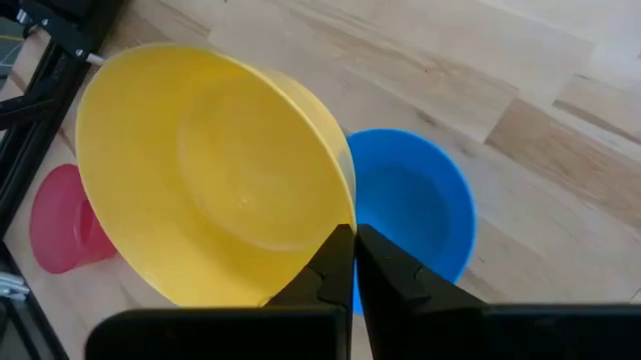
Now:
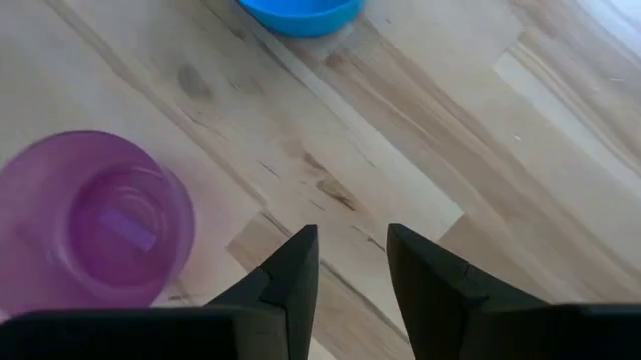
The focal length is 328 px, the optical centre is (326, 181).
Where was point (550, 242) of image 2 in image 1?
out of view
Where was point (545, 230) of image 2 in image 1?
out of view
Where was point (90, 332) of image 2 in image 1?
on the gripper
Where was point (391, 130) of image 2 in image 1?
out of view
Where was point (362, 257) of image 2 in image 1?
out of view
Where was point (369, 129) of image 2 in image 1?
out of view
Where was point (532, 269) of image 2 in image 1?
out of view
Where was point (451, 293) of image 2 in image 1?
on the gripper
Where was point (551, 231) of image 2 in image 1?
out of view
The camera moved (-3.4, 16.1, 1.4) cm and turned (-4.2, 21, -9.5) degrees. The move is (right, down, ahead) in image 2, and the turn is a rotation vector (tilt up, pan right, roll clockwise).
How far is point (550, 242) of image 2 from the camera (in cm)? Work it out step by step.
Match in image 1: out of view, so can't triangulate
Depth by eye: about 21.9 cm
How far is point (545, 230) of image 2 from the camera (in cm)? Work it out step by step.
Match in image 1: out of view, so can't triangulate
Depth by eye: about 22.0 cm
